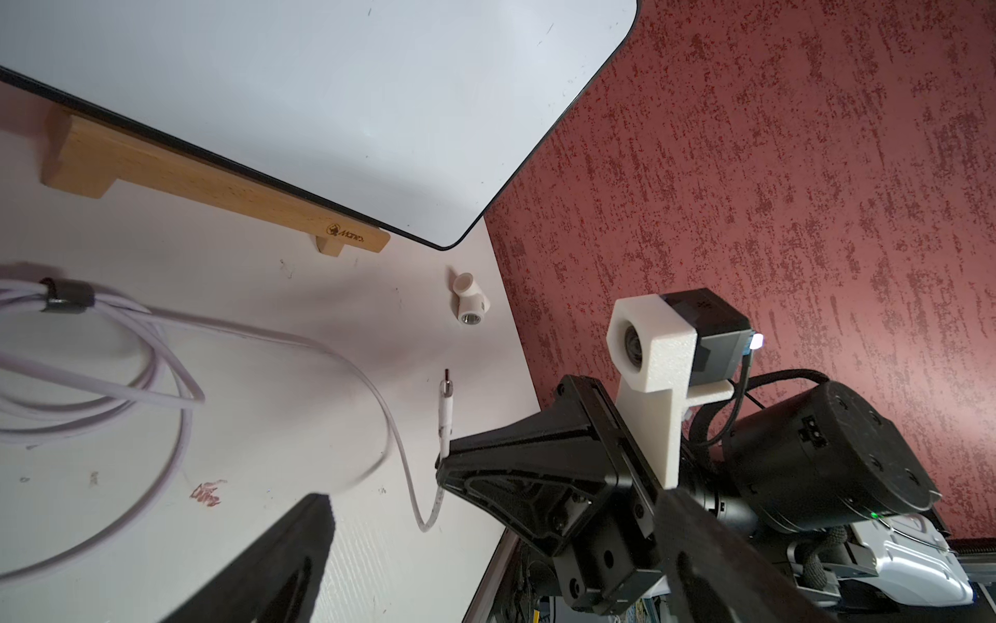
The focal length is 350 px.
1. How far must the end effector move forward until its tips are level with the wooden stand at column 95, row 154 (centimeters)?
The wooden stand at column 95, row 154: 10.4 centimeters.
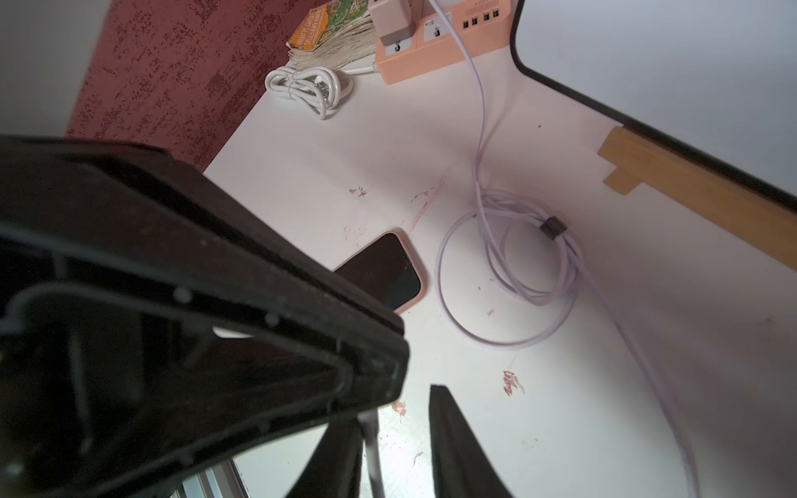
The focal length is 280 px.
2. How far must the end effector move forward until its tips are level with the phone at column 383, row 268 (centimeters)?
The phone at column 383, row 268: 17.3 centimeters.
